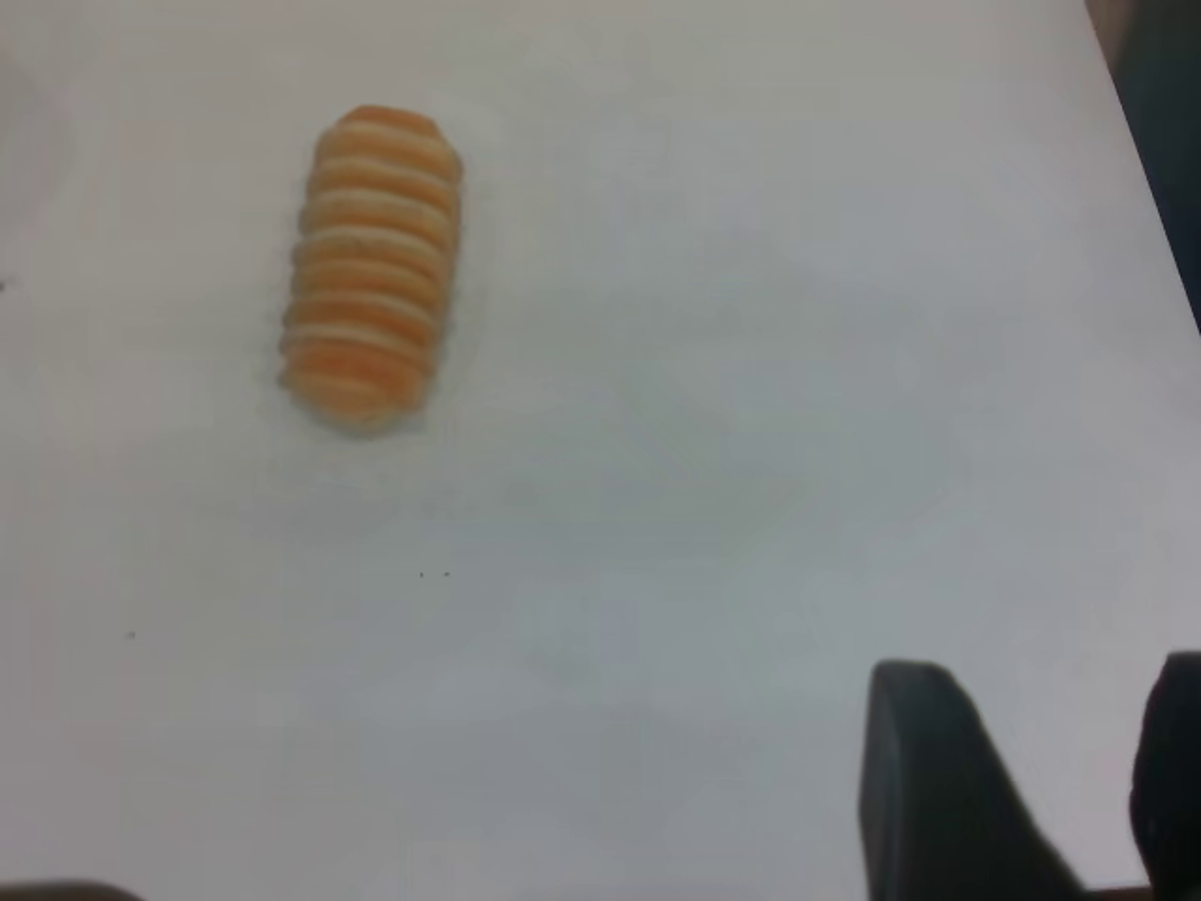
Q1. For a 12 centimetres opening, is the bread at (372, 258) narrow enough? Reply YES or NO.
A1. YES.

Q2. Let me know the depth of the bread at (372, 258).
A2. 452 millimetres or so.

